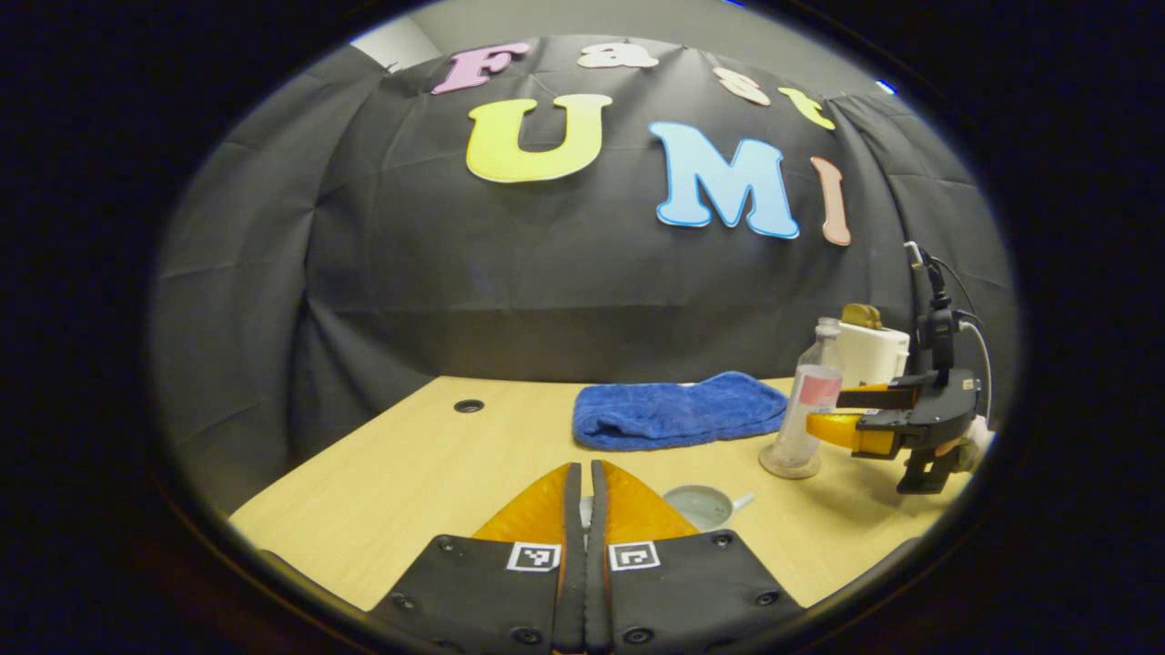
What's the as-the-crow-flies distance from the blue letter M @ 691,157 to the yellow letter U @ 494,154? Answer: 0.447 metres
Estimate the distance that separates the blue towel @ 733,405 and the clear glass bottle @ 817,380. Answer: 0.184 metres
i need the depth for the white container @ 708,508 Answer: 0.182 metres
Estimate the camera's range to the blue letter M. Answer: 0.525 metres
